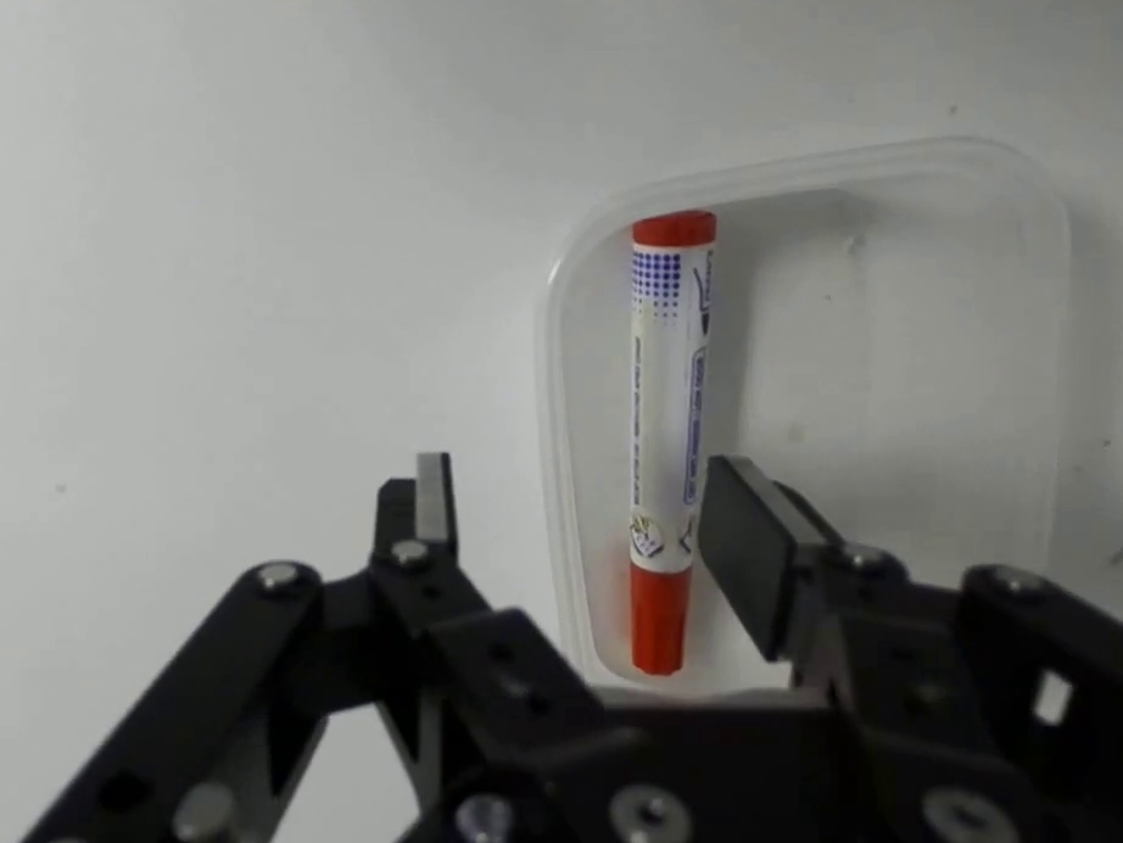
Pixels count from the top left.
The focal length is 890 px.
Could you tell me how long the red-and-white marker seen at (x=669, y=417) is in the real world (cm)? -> 13.0
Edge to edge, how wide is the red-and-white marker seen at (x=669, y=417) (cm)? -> 1.7
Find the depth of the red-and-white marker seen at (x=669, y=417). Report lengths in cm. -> 23.2
